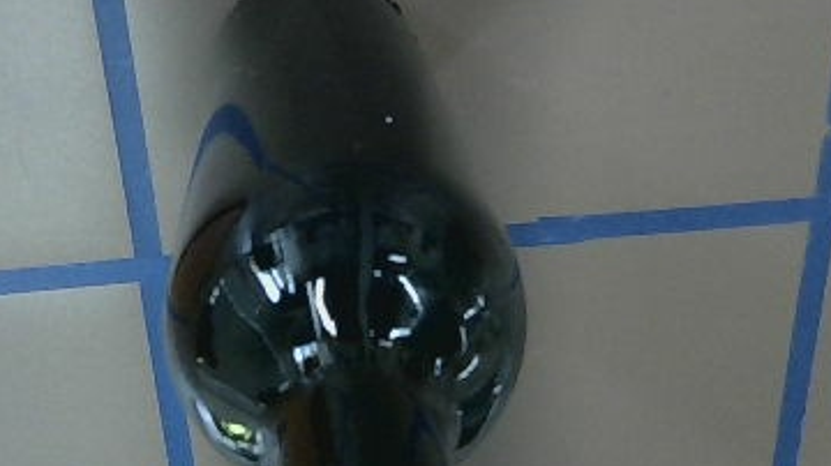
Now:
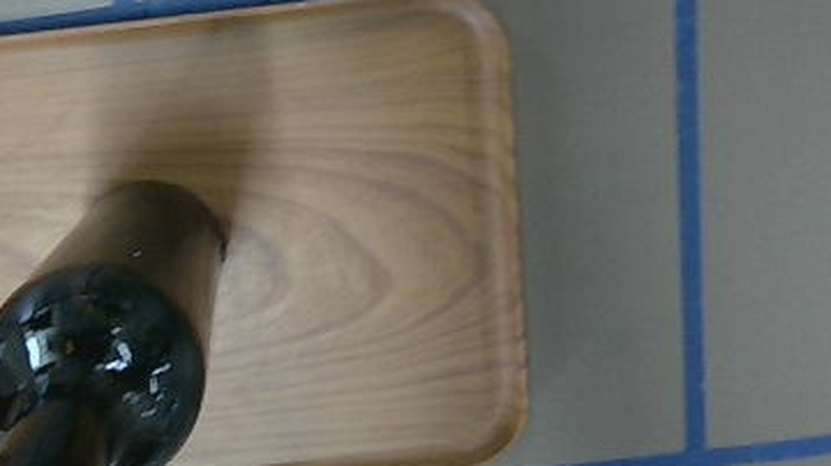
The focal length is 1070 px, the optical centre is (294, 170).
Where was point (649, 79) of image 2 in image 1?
out of view
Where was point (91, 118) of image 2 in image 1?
out of view
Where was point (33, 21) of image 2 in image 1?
out of view
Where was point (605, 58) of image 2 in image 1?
out of view
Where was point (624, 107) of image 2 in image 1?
out of view
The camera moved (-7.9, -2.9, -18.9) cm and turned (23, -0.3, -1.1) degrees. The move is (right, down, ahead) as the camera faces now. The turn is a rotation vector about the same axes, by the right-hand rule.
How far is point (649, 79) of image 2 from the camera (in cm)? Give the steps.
Match in image 1: out of view, so can't triangulate
Depth: about 47.5 cm
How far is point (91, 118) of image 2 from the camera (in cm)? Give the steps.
Match in image 1: out of view, so can't triangulate
Depth: about 47.3 cm
